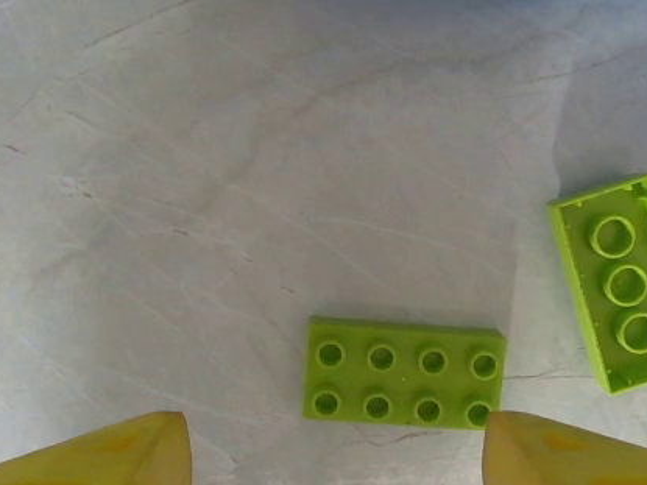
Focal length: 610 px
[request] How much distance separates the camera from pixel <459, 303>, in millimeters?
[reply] ~202 millimeters
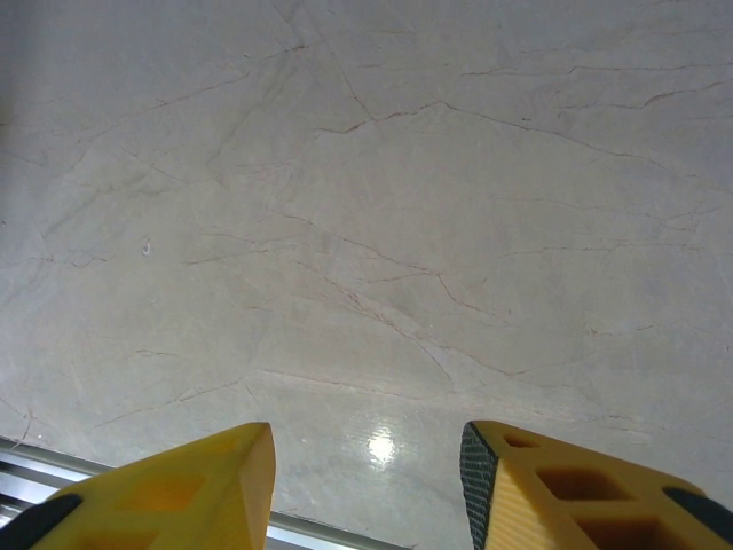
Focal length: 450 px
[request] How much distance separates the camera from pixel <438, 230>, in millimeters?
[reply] ~231 millimeters
